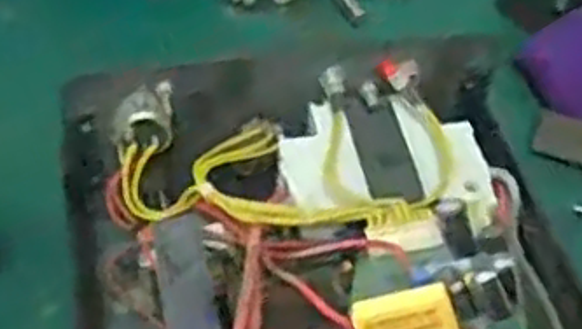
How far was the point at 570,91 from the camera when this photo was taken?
1.844 ft

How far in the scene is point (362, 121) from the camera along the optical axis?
15.35 inches

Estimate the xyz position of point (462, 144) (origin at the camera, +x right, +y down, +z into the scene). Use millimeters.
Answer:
(66, -8, 385)

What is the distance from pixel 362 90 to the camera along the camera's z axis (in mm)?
395

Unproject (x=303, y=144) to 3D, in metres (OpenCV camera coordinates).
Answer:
(0.005, -0.008, 0.388)

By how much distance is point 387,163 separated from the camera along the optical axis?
378 mm

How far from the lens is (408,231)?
13.09 inches

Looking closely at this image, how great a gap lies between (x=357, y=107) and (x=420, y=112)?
0.025 metres

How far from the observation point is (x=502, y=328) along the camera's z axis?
27.9cm

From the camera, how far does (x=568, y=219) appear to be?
1.592ft

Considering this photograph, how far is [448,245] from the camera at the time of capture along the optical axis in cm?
32.4

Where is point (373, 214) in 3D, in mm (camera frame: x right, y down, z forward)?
(28, 17, 340)

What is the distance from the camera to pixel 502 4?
640 millimetres
